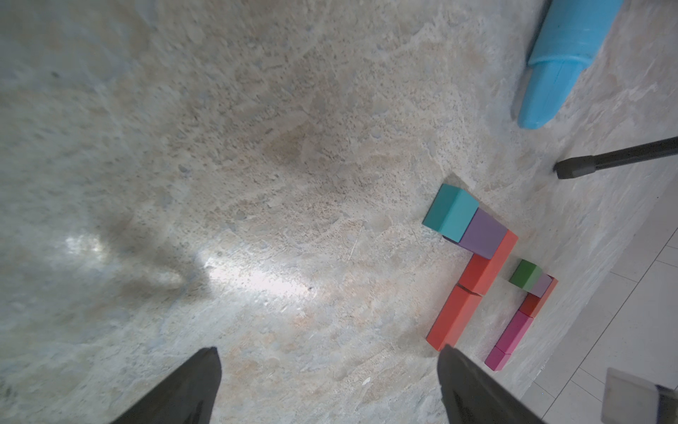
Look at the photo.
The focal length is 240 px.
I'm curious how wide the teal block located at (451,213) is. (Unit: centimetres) 3 centimeters
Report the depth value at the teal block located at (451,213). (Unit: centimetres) 15 centimeters
